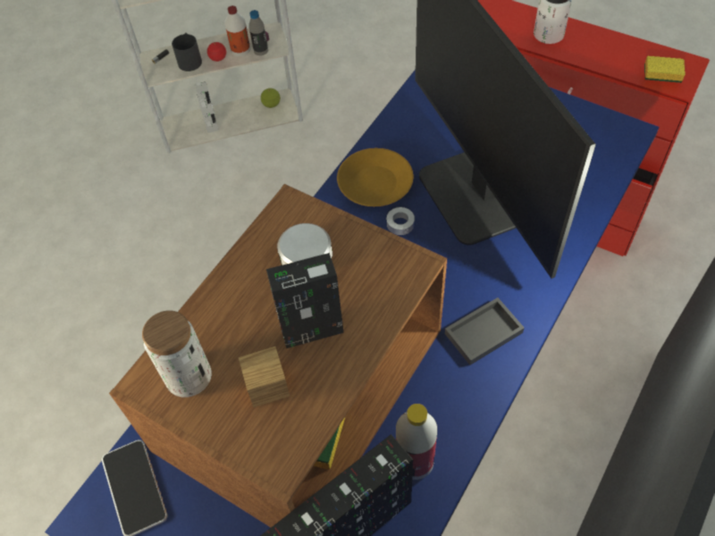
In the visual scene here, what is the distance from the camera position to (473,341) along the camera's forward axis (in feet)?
4.702

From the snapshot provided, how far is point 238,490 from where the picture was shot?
1176mm

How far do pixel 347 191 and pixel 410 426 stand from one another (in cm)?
61.3

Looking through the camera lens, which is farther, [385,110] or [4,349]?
[4,349]

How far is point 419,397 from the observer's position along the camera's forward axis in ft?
4.525

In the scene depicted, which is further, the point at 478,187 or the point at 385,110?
the point at 385,110

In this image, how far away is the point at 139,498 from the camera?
1293 millimetres

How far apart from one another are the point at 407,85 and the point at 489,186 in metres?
0.416

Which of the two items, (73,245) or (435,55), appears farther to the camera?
(73,245)

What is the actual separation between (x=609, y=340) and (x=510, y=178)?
1.152 metres

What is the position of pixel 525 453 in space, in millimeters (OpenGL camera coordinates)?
(469, -519, -2201)

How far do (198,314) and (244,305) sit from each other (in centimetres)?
7.1

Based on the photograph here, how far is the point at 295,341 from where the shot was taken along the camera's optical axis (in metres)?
1.168

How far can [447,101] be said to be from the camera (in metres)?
1.571

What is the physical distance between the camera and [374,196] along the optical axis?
5.347 ft

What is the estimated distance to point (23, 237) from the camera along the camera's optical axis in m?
2.704

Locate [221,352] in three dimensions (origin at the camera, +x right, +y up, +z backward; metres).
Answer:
(-0.205, -0.127, -1.179)
